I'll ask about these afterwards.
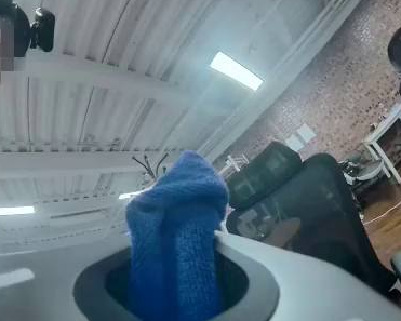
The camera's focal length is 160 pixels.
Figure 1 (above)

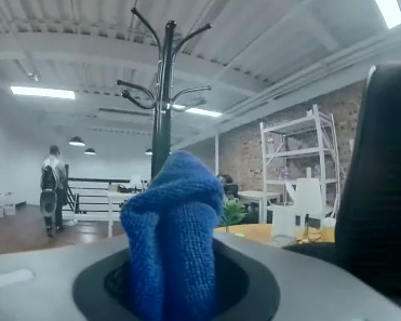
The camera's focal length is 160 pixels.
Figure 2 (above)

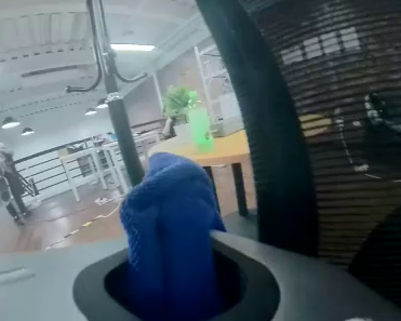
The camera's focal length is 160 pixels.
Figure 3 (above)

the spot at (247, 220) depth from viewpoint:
4.2 feet
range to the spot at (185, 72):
11.7 feet
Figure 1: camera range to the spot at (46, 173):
6.1 feet
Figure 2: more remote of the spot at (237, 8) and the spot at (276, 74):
the spot at (276, 74)
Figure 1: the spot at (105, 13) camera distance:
3.4 feet
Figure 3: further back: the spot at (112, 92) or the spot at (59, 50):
the spot at (59, 50)
